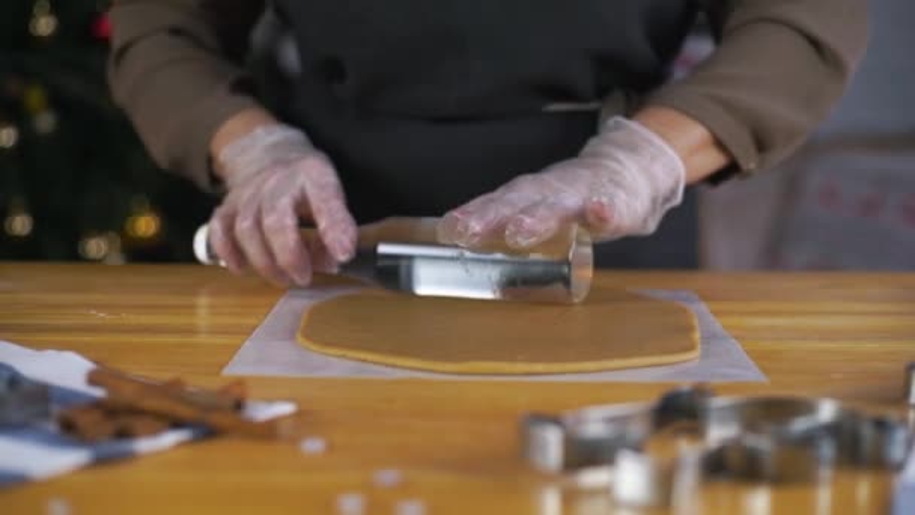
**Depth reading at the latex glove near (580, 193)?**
152 centimeters.

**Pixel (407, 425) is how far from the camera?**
117 centimeters.

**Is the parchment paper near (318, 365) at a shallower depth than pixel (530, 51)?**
Yes.

